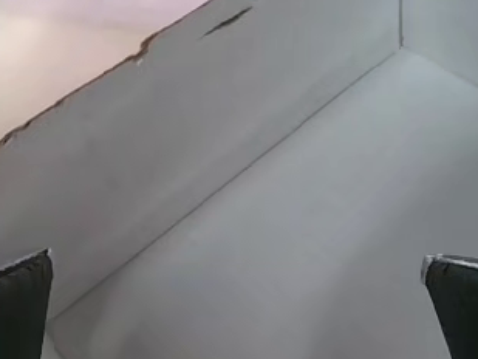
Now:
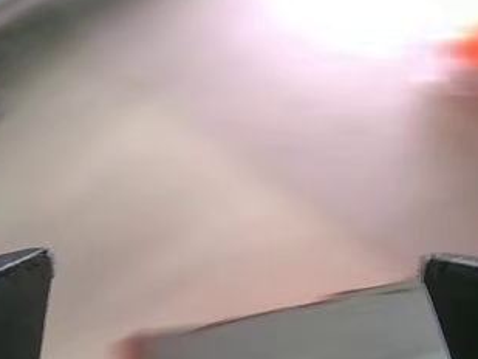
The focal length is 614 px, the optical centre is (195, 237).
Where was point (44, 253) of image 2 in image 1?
on the gripper
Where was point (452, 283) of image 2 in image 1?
on the gripper
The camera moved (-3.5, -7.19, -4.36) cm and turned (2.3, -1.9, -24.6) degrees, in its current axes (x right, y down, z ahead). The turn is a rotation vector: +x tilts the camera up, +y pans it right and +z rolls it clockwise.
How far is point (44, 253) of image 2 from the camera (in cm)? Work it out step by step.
Same point in image 1: it moves with the camera, so can't triangulate
Depth by eye ≈ 10.1 cm
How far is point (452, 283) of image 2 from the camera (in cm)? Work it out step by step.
Same point in image 1: it moves with the camera, so can't triangulate
Depth by eye ≈ 9.5 cm
